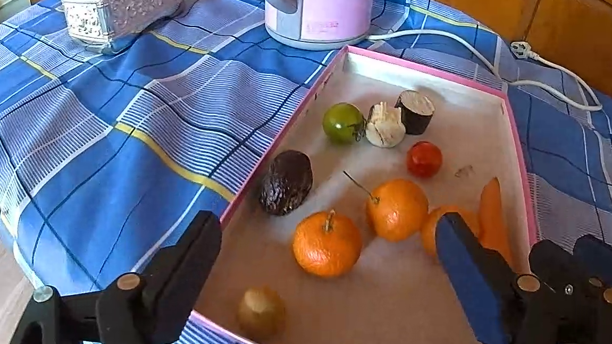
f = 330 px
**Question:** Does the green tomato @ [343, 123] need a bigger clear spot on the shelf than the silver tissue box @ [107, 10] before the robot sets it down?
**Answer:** No.

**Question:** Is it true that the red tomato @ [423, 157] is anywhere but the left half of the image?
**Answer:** Yes.

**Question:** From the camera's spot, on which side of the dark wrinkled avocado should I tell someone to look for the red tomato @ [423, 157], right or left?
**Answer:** Right.

